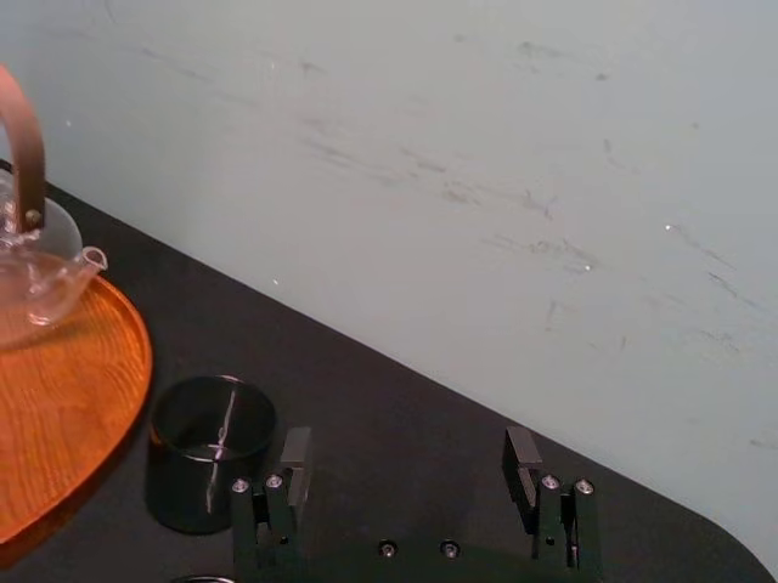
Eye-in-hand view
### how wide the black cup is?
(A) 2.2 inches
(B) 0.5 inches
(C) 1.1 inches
A

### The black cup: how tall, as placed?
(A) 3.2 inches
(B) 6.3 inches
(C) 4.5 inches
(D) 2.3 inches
D

